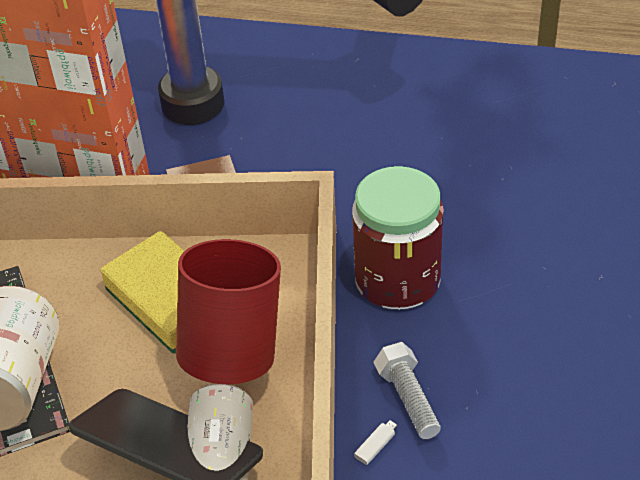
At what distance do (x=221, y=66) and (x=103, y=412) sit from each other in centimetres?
51.6

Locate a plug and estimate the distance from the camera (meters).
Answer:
(375, 442), 0.985 meters

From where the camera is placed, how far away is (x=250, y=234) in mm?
1162

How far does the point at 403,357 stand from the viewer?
1016 mm

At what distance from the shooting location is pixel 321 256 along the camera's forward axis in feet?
3.413

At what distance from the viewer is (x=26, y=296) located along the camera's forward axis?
101.3cm

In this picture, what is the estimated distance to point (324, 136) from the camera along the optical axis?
4.141 feet

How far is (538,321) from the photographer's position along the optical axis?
1.074 metres

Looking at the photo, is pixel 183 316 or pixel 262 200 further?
pixel 262 200

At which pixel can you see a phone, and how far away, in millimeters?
(153, 437), 948 millimeters

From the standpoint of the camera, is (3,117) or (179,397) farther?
(3,117)

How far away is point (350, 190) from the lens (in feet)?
3.948

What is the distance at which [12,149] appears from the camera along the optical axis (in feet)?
3.804

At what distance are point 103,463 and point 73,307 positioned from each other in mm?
180

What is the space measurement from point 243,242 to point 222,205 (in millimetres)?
141

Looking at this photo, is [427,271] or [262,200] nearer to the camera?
[427,271]

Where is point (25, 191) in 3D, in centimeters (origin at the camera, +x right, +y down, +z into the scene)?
(-28.1, -4.6, 112.4)

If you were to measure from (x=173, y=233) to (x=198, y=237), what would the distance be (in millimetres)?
25

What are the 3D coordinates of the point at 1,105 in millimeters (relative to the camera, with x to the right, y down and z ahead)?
(-302, -127, 1117)
